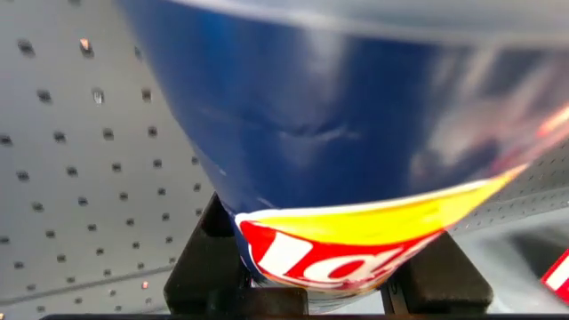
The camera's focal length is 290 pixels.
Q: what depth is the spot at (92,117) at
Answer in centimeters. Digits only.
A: 15
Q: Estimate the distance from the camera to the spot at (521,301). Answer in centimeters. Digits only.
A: 32
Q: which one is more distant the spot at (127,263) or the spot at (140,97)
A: spot at (127,263)
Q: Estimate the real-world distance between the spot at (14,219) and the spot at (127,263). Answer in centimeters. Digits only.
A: 7
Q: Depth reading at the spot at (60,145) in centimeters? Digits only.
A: 15
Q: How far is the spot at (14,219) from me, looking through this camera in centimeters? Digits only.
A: 16
